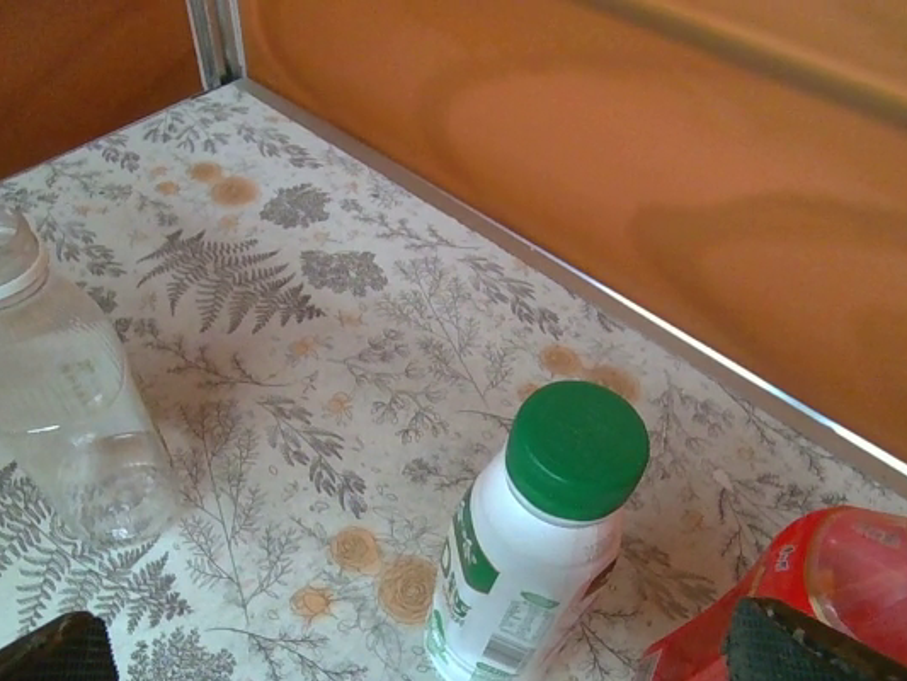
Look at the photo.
If a robot correctly reported which side of the red bottle at (868, 571) the green cap at (577, 443) is on, what did it report, right or left?
Answer: left
If the items were listed from top to bottom as they appear in the image, would the green cap at (577, 443) come before the red bottle at (868, 571)?
Answer: yes
Seen from the camera, in which direction would pushing the red bottle at (868, 571) sideways first bring it nearer to the white bottle at (535, 528): left or right?
Answer: left
